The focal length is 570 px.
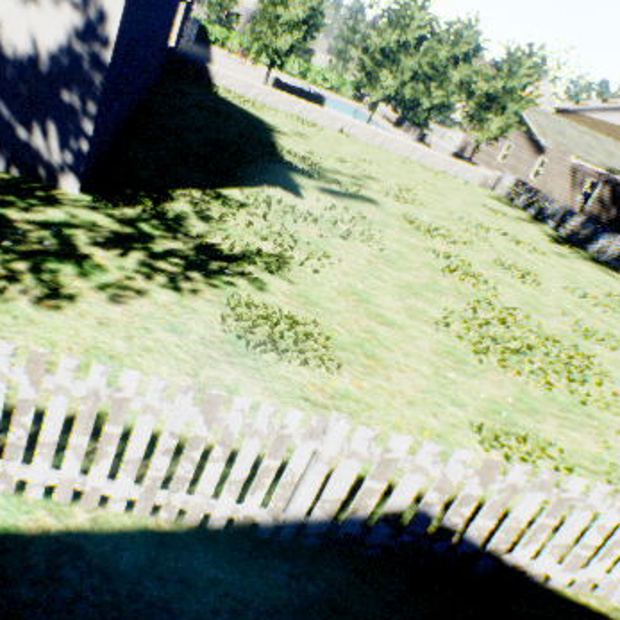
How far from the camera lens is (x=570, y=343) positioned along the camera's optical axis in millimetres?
12816

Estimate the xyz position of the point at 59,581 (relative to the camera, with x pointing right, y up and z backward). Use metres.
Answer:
(-1.62, -1.74, -3.70)

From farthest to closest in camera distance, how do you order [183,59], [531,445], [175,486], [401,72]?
[401,72] → [183,59] → [531,445] → [175,486]

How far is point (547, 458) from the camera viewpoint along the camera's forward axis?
7.82 meters

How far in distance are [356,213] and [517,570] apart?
37.7 feet

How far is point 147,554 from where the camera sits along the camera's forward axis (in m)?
4.15

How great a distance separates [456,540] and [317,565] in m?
1.65

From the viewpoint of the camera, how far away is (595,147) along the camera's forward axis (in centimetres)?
4419

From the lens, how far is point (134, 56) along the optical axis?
39.1 ft

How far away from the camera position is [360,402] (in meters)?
7.15

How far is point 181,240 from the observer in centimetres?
939

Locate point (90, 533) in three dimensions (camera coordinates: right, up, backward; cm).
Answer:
(-158, -159, -411)

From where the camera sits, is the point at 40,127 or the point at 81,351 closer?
the point at 81,351

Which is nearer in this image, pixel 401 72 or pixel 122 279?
pixel 122 279

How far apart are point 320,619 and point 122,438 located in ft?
7.15

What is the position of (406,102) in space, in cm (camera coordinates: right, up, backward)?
(787, 1722, -4689)

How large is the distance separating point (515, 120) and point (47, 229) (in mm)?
31160

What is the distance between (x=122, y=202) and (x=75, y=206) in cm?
97

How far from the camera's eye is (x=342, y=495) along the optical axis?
14.9ft

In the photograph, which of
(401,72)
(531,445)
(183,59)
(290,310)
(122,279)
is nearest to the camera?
(122,279)

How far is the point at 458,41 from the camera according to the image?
4013 cm

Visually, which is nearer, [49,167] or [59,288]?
[59,288]

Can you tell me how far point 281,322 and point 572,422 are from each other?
4.81 metres
